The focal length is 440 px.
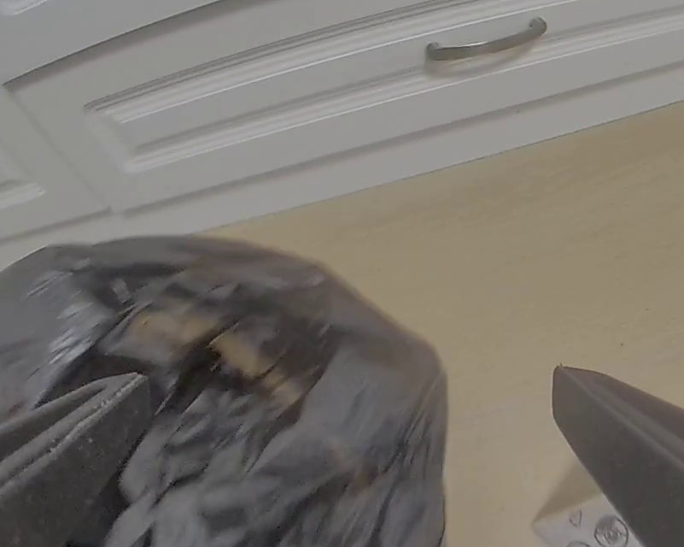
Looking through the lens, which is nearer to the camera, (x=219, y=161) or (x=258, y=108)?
(x=258, y=108)

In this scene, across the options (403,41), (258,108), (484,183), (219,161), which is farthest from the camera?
(484,183)

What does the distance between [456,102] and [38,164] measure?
0.408 m

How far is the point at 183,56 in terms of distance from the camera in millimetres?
299

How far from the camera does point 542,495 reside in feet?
1.039

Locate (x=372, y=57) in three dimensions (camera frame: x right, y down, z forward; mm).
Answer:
(25, -171, 326)

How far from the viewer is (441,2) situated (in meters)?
0.291

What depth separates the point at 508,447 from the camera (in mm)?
340

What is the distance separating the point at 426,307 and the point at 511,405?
0.114 metres

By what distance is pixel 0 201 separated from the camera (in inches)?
15.90

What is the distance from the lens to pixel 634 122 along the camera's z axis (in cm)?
45.0

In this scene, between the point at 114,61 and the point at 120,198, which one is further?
the point at 120,198

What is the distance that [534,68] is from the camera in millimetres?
357

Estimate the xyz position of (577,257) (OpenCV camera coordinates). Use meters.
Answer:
(0.224, -0.007, 0.398)

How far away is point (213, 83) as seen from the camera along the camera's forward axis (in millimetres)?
329

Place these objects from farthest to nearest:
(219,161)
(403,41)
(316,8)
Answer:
(219,161)
(403,41)
(316,8)

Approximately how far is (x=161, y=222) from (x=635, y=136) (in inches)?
21.95

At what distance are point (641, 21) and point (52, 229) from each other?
2.192 ft

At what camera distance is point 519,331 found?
15.04 inches

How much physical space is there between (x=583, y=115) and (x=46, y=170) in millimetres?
572

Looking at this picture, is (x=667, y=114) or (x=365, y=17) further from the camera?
(x=667, y=114)

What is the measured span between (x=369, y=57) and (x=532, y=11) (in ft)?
0.475

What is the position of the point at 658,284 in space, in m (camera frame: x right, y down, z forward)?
(0.291, 0.024, 0.364)
